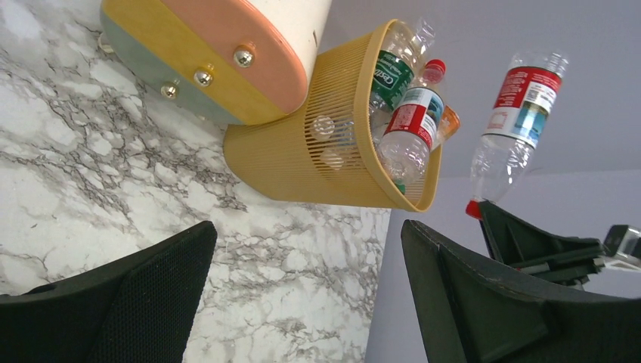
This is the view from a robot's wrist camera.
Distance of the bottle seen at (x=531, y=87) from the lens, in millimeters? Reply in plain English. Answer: The bottle seen at (x=531, y=87) is at a depth of 392 mm.
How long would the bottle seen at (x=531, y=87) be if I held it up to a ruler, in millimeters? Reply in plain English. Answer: The overall length of the bottle seen at (x=531, y=87) works out to 222 mm.
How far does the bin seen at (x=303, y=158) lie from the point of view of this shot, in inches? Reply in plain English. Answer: The estimated depth of the bin seen at (x=303, y=158) from the camera is 18.0 in.
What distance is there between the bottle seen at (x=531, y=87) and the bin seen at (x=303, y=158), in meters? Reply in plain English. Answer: The vector from the bottle seen at (x=531, y=87) to the bin seen at (x=303, y=158) has a length of 0.297 m.
